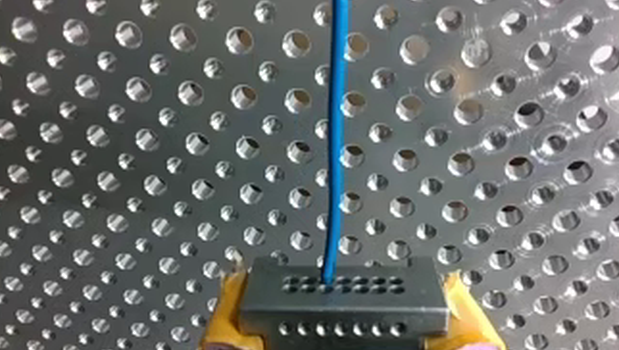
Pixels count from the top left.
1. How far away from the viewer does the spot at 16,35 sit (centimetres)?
~21.9 cm
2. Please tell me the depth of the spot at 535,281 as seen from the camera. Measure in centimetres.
~22.5 cm
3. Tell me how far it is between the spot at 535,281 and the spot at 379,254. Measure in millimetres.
~63 mm
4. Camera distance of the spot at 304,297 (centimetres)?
~11.4 cm
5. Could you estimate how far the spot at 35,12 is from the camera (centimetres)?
~21.3 cm
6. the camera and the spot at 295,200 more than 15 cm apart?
yes
